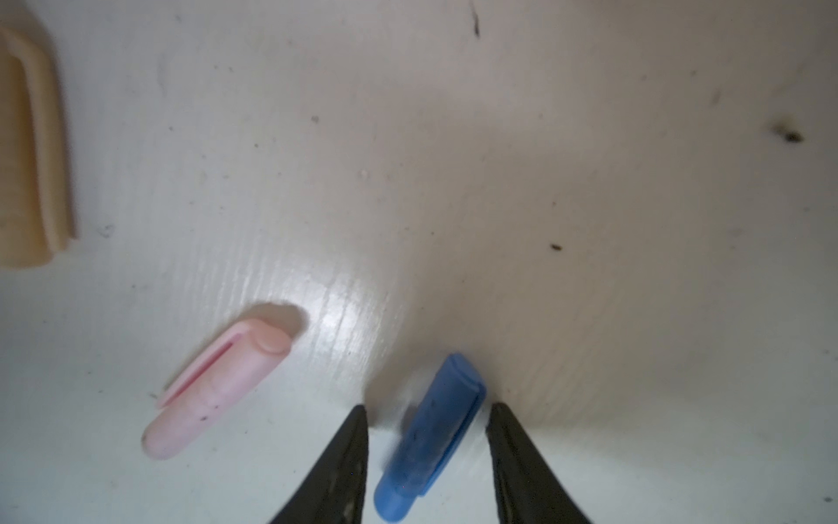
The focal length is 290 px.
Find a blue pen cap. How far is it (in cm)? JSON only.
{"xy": [455, 395], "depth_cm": 8.5}
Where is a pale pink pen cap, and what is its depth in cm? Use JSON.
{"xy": [237, 361], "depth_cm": 8.3}
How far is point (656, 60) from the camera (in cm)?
6.8
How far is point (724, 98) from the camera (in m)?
0.070
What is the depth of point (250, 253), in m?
0.083
